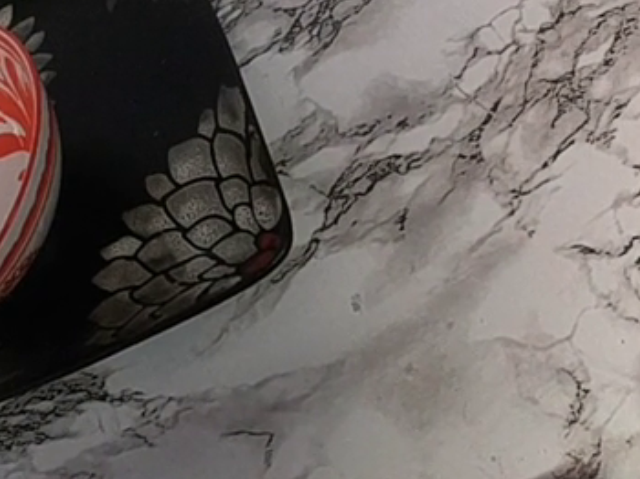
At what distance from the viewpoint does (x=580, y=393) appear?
0.597ft

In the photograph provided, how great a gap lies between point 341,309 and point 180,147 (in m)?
0.081

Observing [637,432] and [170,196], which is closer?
[637,432]

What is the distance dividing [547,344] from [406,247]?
0.057 metres

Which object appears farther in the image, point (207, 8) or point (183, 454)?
point (207, 8)

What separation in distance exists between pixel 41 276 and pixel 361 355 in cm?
11.8

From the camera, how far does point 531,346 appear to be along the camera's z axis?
0.189 metres

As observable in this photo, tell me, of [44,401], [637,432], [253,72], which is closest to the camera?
[637,432]

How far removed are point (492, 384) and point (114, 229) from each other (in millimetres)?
139

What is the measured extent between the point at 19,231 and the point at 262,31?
13.0 centimetres

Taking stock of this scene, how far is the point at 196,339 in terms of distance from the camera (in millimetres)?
206

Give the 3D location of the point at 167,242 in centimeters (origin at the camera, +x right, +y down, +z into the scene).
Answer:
(-5.1, 0.1, 20.4)

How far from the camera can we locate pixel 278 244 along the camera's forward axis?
0.180 meters

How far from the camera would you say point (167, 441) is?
196 millimetres

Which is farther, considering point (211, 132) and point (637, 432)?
point (211, 132)

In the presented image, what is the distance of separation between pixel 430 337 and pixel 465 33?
11.7 cm

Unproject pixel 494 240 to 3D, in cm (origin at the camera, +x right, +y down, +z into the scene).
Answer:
(5.8, 0.1, 20.1)

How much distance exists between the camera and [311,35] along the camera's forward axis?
9.24 inches

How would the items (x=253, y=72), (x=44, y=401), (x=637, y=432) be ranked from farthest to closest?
(x=253, y=72)
(x=44, y=401)
(x=637, y=432)

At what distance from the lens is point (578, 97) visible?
0.692 feet

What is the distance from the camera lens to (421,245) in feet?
0.669

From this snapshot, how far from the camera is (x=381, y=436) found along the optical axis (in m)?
0.188

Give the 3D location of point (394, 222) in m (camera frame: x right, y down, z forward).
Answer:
(0.025, -0.006, 0.208)
